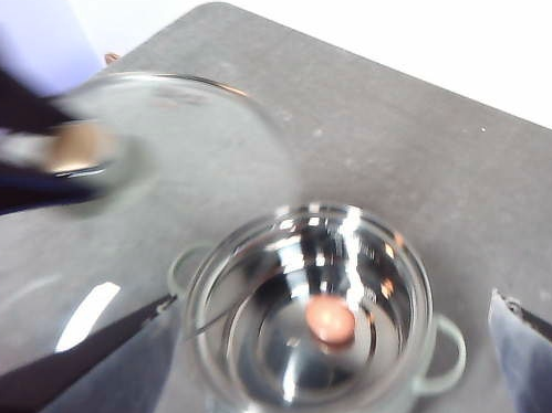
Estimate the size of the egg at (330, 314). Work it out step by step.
Actual size ~ 5.2 cm
Endpoints: (330, 295), (330, 343)
Size in the image = 343 - 295 = 48 px
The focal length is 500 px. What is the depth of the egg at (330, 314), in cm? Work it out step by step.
Depth = focal length * actual size / size in the image = 500 * 5.2 / 48 = 54.2 cm
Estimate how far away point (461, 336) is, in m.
0.580
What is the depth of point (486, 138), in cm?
75.7
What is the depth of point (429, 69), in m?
0.828
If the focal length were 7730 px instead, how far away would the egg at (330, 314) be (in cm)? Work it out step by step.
Depth = focal length * actual size / size in the image = 7730 * 5.2 / 48 = 837.4 cm
